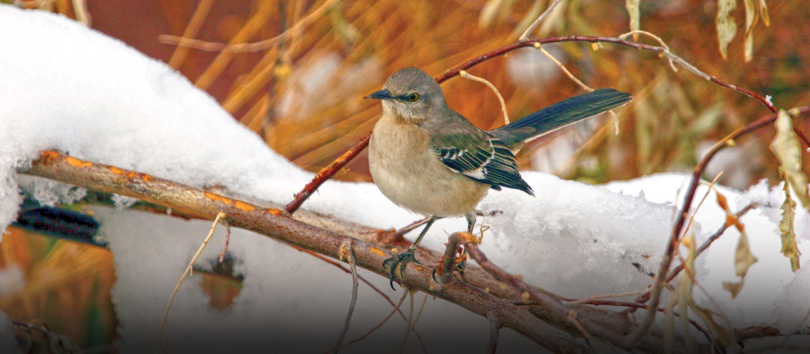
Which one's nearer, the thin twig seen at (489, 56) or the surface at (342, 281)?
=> That's the thin twig seen at (489, 56).
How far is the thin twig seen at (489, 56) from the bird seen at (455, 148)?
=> I'd say 3.1 inches.
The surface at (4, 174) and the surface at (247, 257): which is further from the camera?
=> The surface at (247, 257), it's more distant.
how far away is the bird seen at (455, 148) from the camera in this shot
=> Approximately 21.8 inches.
